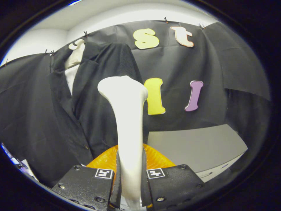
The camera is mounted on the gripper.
the black cloth wall at column 190, row 76 z distance from camera	64.0 cm
estimated depth of the plain grey counter at column 200, row 146	33.9 cm
depth of point column 92, row 134	29.3 cm
depth of the smooth white plastic garment steamer at column 127, row 117	12.9 cm
the white shirt at column 71, row 78 depth	27.3 cm
